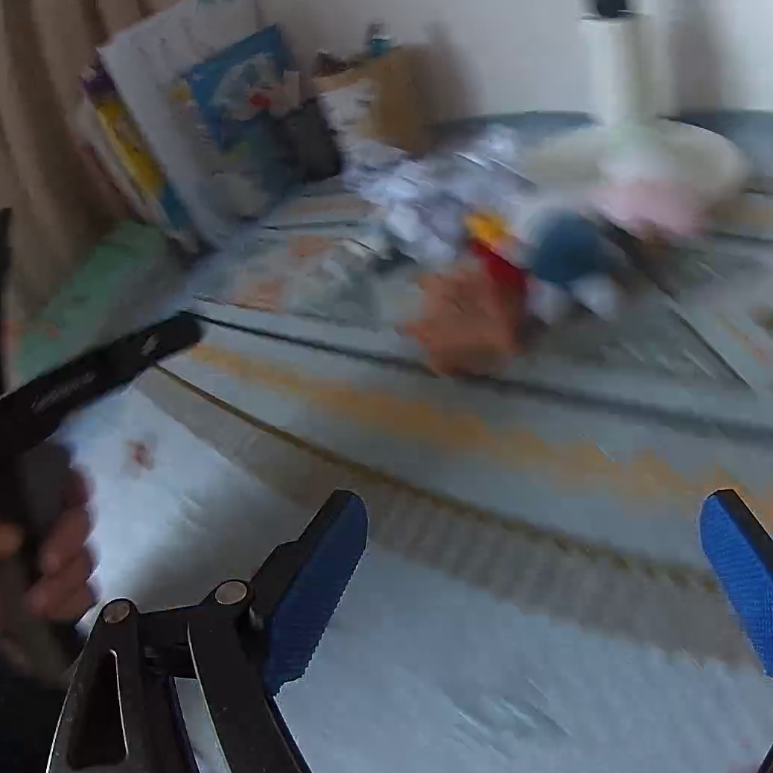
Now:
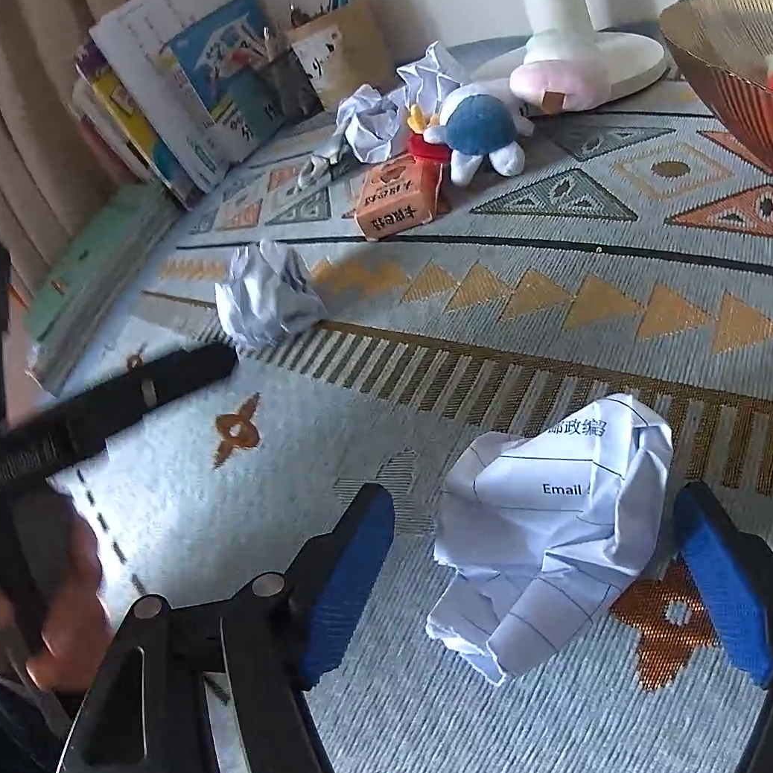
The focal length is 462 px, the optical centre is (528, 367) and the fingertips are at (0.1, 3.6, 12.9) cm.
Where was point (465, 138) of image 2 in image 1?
[555, 267]
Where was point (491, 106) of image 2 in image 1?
[583, 231]
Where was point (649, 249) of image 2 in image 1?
[761, 426]
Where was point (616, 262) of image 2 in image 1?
[732, 447]
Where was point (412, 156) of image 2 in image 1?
[481, 271]
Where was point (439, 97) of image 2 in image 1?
[509, 198]
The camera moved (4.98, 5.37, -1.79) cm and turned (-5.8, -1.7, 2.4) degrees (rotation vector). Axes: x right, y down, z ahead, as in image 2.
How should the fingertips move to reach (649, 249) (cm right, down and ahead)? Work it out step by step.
In image 1: (761, 426)
Lens distortion: too large to triangulate
Depth by eye: about 18.2 cm
Right of the camera: about 5.0 cm
Down from the camera: about -4.9 cm
Offset = (right, down, depth) - fingertips = (5.0, -4.9, 18.2) - (0.1, 3.6, 12.9) = (4.9, -8.5, 5.3) cm
Between the fingers? no
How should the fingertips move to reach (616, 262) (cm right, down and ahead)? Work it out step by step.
In image 1: (732, 447)
Lens distortion: too large to triangulate
Depth by eye: about 18.2 cm
Right of the camera: about 3.6 cm
Down from the camera: about -4.3 cm
Offset = (right, down, depth) - fingertips = (3.6, -4.3, 18.2) - (0.1, 3.6, 12.9) = (3.5, -7.9, 5.3) cm
Between the fingers? no
